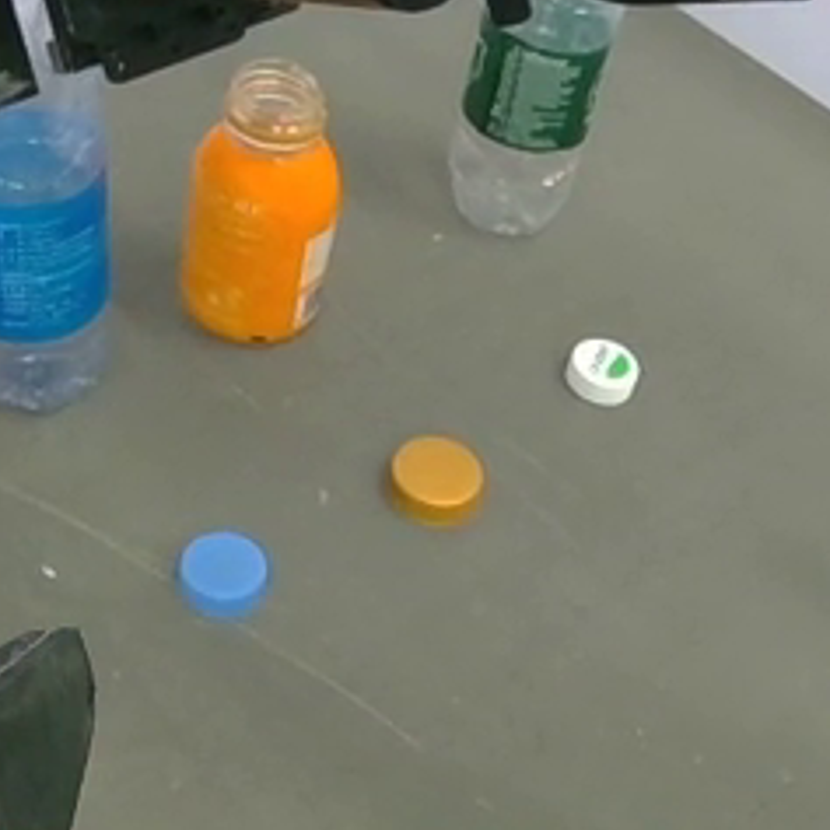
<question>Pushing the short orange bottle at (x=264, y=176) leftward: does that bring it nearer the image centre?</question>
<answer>no</answer>
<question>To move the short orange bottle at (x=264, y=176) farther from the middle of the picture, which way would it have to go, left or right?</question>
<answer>left</answer>
